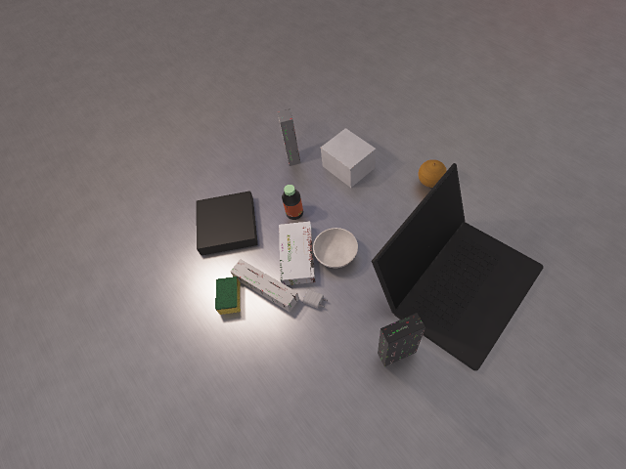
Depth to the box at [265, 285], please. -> Depth: 3.7 feet.
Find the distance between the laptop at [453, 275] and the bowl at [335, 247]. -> Just about 1.1 feet.
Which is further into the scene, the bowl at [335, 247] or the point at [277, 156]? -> The point at [277, 156] lies farther out.
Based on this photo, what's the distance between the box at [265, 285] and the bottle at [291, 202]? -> Roughly 0.8 feet in a straight line.
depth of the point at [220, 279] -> I'd estimate 3.8 feet.
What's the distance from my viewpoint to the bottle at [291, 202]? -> 4.0 feet.
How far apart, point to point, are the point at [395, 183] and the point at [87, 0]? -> About 6.0 feet, straight-line.
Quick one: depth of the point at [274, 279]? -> Its depth is about 3.8 feet.
